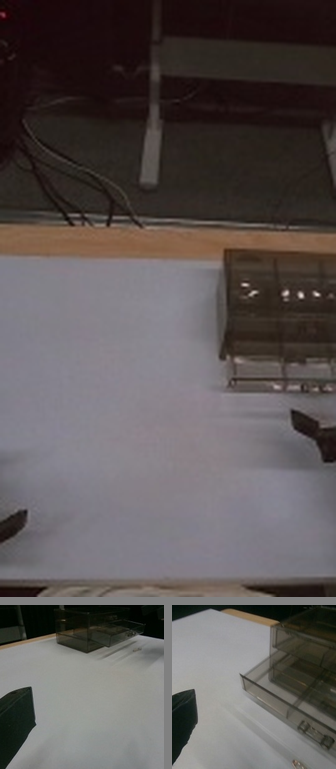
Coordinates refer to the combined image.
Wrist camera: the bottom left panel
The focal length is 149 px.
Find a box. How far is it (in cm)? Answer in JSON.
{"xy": [95, 628], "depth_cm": 40.5}
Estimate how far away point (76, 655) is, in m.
0.41
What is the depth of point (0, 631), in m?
2.20
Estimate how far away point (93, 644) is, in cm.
42.8
